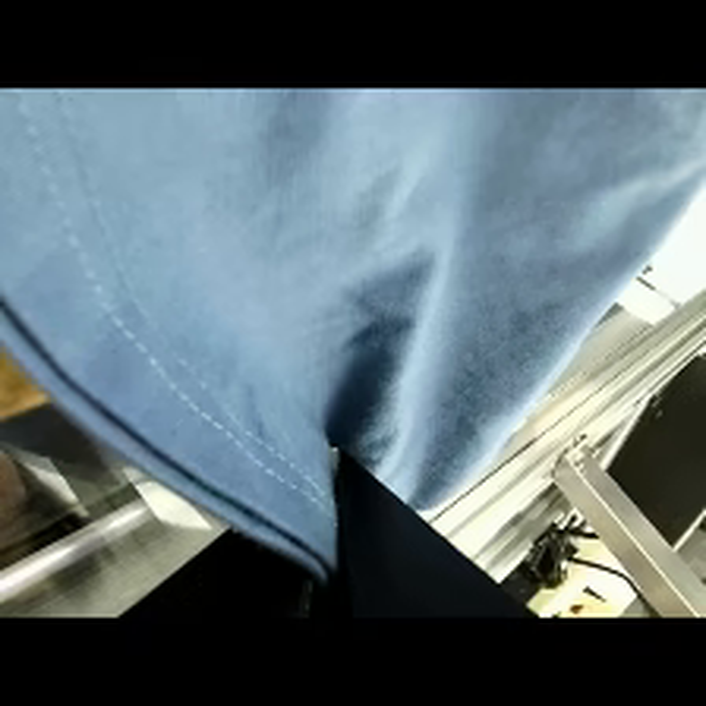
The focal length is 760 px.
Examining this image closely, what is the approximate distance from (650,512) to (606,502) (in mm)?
175

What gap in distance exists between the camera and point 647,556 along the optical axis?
1.287 feet

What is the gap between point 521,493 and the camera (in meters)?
0.423

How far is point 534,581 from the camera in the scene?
0.676 meters

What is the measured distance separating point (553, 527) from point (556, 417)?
0.625ft

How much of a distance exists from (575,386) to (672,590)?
0.391 feet

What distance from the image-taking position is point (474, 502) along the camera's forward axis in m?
0.391

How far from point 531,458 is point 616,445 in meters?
0.157

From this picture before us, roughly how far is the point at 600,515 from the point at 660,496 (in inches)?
6.66

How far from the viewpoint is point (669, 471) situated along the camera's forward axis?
0.543 meters

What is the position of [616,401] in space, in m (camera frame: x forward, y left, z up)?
(0.481, -0.183, -0.023)

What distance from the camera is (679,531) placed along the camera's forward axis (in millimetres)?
550

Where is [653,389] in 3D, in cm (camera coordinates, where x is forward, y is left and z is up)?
(51.7, -22.2, -1.6)

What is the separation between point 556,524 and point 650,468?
84mm

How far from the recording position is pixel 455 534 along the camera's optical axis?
39.6 centimetres

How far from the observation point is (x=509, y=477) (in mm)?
409

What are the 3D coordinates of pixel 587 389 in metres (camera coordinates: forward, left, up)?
(0.452, -0.155, -0.014)

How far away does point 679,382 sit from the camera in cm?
53.9
